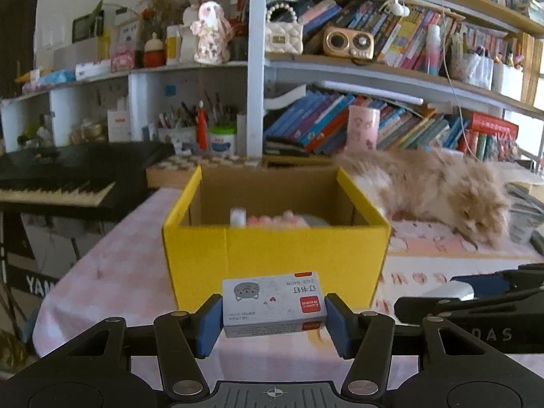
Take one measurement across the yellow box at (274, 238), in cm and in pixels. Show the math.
Physical size ≈ 23.4 cm
Edge pixels: (163, 239), (389, 237)
Size in pixels = sqrt((389 - 163)^2 + (239 - 237)^2) = 226 px
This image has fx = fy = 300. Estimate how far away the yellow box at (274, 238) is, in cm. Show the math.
Depth = focal length * physical size / size in pixels = 300 * 23.4 / 226 = 31.1 cm
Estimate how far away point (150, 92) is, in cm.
89.8
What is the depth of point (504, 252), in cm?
48.0
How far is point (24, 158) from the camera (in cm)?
81.5
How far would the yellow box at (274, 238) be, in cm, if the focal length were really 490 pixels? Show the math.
Depth = focal length * physical size / size in pixels = 490 * 23.4 / 226 = 50.7 cm
